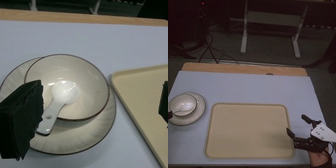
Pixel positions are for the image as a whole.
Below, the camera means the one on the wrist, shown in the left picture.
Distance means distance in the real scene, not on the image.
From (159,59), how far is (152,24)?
0.284 m

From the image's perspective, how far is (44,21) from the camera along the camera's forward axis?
43.9 centimetres

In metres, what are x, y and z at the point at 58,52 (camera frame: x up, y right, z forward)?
(0.071, -0.057, 0.341)

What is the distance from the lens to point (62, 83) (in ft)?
0.807

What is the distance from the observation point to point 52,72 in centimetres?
23.3

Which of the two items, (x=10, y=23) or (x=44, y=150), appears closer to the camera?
(x=44, y=150)

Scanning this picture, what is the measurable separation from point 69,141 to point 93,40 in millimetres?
283

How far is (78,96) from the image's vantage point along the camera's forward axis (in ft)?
0.841

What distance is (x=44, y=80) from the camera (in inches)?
8.86

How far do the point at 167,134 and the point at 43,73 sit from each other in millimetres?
244

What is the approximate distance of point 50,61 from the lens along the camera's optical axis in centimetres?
22.6

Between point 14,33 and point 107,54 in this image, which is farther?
point 107,54

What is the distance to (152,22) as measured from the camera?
0.661 metres

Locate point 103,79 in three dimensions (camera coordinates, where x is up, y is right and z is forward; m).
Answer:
(0.007, 0.029, 0.227)

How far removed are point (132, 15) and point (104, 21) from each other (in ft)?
6.097

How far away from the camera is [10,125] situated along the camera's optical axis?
0.063m

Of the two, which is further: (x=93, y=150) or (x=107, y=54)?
(x=107, y=54)
